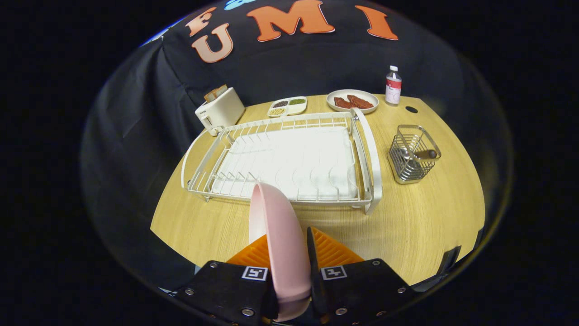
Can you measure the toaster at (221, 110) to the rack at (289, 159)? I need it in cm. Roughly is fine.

34cm

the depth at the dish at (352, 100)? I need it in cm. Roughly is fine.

43cm

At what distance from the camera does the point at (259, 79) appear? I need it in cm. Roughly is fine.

56cm

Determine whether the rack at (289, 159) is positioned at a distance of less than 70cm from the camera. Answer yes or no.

Yes

